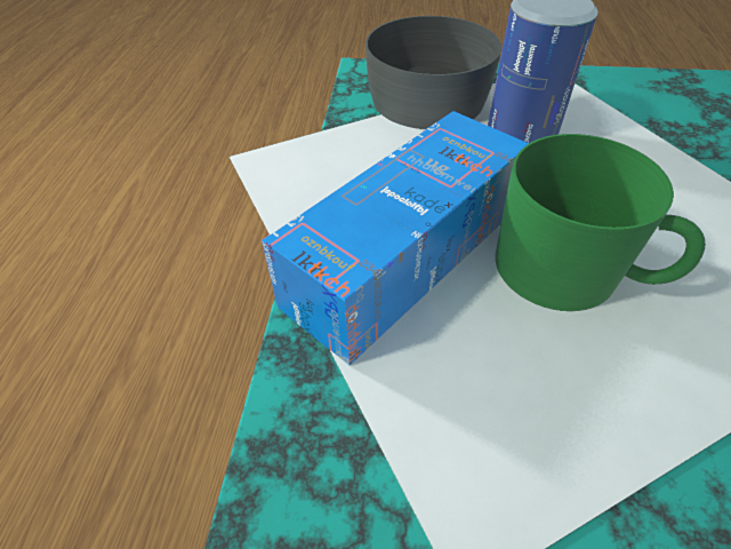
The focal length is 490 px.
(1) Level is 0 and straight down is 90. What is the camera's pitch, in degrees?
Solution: 49°
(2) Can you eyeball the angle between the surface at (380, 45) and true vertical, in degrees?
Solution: 4°
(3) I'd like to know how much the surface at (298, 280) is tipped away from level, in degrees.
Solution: 90°
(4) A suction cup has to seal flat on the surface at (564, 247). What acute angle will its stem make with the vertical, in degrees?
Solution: 88°
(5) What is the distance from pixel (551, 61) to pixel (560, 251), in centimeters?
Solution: 18 cm
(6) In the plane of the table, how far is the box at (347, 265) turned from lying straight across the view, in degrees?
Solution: 47°
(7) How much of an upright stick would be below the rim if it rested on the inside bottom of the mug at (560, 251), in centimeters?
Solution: 8 cm
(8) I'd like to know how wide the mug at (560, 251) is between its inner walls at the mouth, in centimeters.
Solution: 9 cm
